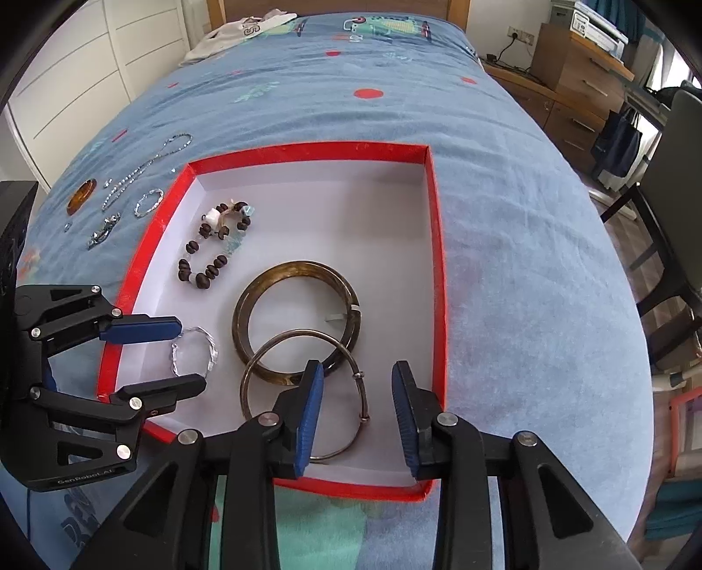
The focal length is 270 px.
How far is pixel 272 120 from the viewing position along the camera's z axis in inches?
10.70

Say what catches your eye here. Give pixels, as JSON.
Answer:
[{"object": "brown bead bracelet", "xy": [215, 246]}, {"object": "thin metal bangle", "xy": [361, 394]}, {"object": "brown bangle", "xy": [299, 320]}, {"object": "twisted silver bracelet", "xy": [195, 351]}, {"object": "amber bangle", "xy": [81, 196]}, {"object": "small metal charm", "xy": [103, 230]}]

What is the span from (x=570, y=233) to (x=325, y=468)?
26.6 cm

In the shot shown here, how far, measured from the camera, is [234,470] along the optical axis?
0.168ft

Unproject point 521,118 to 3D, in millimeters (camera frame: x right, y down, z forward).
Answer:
(291, -320, 331)

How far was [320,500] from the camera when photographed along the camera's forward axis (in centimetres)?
10.5

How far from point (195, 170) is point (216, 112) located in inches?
8.85

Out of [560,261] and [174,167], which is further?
[174,167]

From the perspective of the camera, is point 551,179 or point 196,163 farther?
point 551,179

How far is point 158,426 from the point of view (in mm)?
122

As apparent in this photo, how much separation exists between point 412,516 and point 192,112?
1.901 feet

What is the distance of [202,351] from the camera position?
5.83 inches

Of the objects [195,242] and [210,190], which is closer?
[195,242]

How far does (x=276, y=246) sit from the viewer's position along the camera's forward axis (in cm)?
18.0

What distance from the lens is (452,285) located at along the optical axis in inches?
6.20

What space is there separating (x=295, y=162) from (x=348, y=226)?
0.069 metres

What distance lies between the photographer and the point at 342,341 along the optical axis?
0.141m

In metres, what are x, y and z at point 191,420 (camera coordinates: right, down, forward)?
(-0.100, 0.073, 0.128)
